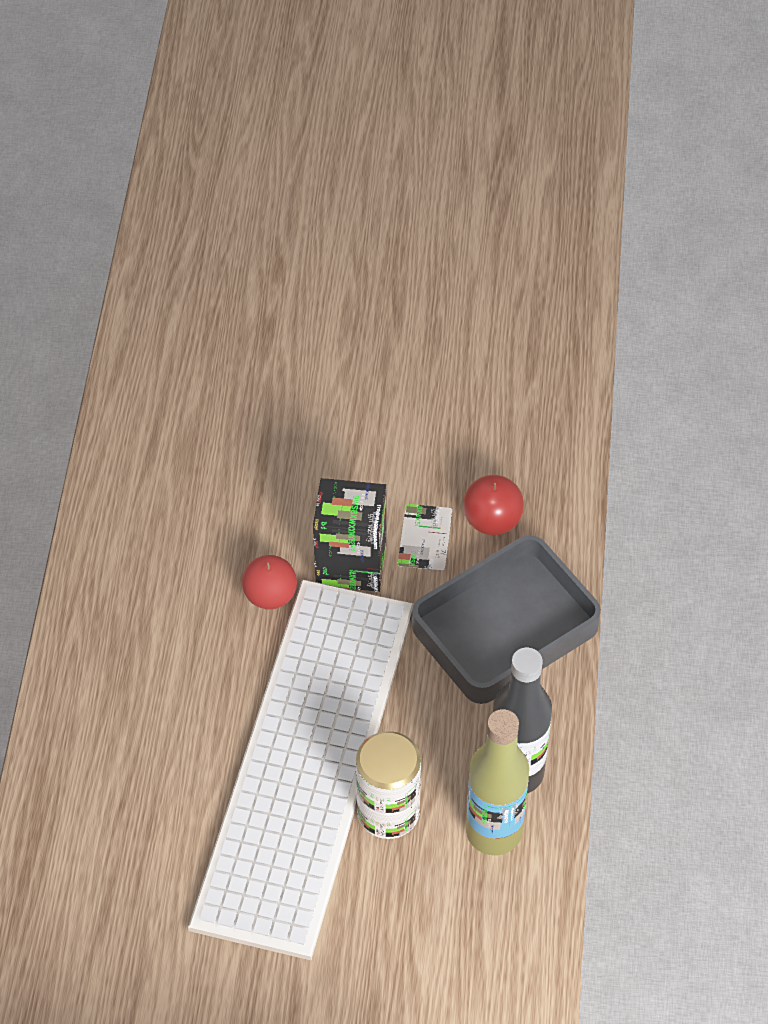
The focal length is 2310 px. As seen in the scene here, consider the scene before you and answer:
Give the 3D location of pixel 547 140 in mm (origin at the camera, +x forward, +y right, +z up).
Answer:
(2980, 211, 480)

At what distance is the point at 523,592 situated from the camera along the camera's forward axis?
8.498ft

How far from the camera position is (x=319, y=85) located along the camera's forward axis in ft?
9.961

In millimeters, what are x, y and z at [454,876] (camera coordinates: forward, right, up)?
(2398, 73, -379)

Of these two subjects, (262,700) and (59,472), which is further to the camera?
(59,472)

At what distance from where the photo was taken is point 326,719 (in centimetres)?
248.3

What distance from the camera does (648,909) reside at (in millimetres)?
3208

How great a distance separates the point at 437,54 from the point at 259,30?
24.2 centimetres

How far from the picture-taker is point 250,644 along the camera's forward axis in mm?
2556

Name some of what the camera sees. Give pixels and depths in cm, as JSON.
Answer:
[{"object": "keyboard", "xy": [302, 771], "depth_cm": 245.2}, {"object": "tray", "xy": [504, 616], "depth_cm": 257.2}]

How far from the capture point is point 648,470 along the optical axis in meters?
3.627

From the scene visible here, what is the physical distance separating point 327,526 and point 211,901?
42.2 cm

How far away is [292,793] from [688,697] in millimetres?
1107

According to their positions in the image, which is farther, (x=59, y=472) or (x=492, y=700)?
(x=59, y=472)

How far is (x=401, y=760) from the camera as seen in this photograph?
7.668ft

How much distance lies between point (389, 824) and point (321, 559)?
0.325 metres

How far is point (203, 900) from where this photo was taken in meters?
2.368

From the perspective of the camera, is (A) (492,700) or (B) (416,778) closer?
(B) (416,778)
